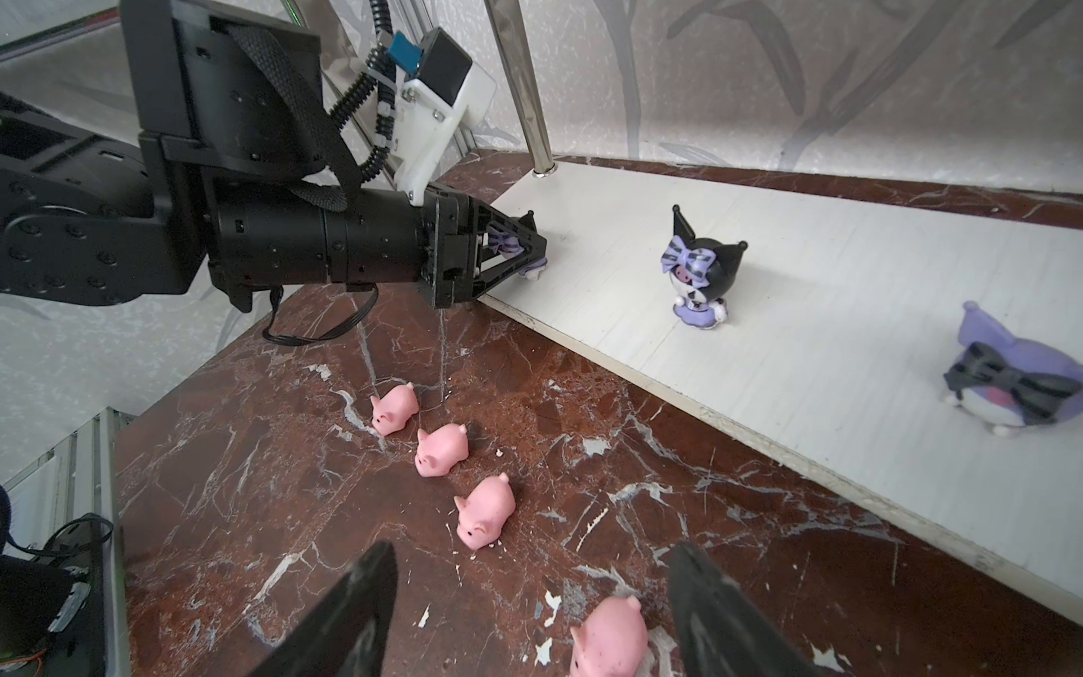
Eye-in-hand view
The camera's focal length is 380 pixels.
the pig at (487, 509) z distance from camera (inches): 10.2
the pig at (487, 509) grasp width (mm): 41
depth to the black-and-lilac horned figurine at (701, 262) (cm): 20.6
